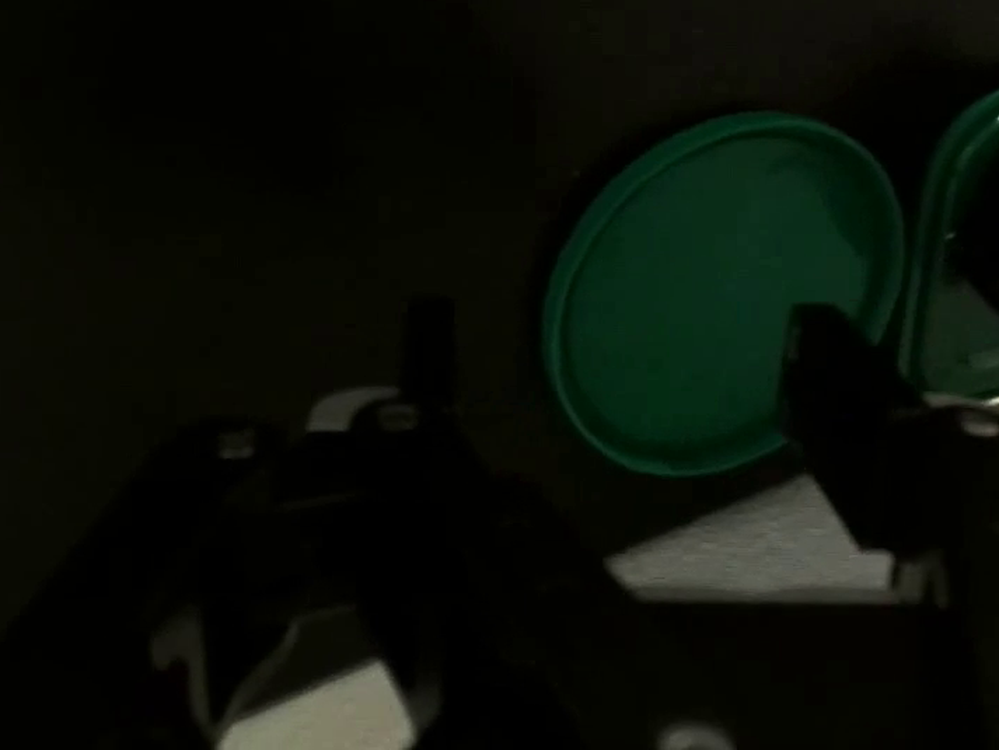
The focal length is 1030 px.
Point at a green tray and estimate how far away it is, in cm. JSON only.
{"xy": [967, 355], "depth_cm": 24.4}
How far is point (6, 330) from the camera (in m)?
0.181
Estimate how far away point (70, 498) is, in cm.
19.9
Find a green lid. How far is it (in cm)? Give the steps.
Location: (743, 226)
Edge pixels: (584, 437), (850, 141)
Span in the image = sqrt((850 - 584)^2 + (437 - 141)^2) = 398 px
True span: about 8.3 cm
Depth = focal length * true span / span in the image = 1030 * 8.3 / 398 = 21.5 cm
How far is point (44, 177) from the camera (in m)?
0.172
